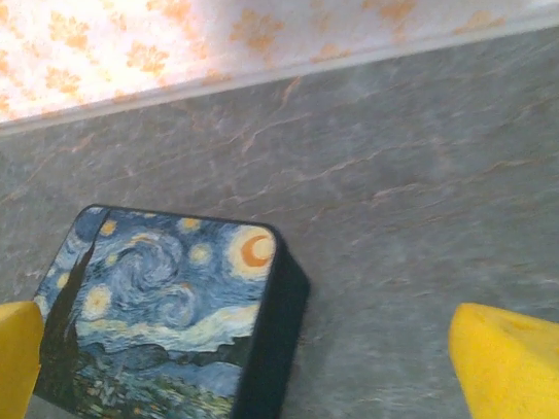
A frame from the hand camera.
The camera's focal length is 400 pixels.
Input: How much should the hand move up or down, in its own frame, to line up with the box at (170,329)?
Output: 0.108 metres down
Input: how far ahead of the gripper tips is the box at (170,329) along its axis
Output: 0.097 metres
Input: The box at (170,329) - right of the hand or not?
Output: no
